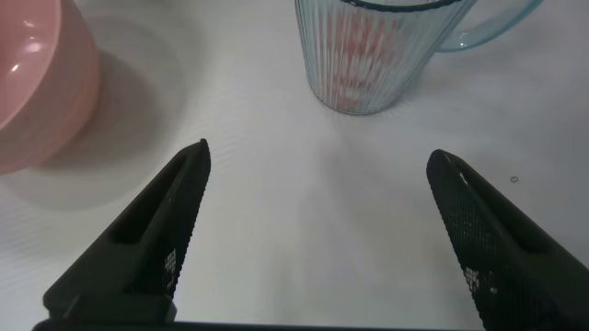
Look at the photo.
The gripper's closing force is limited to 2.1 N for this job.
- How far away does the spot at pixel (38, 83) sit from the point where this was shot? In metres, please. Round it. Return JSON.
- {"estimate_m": 0.14}
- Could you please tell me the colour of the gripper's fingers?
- Black
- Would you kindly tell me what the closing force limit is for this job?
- The closing force limit is 2.1 N.
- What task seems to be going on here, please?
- Possibly reaching to pick up a cup
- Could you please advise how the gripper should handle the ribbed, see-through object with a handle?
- Grip it gently and keep it upright, as it may be breakable or slippery.
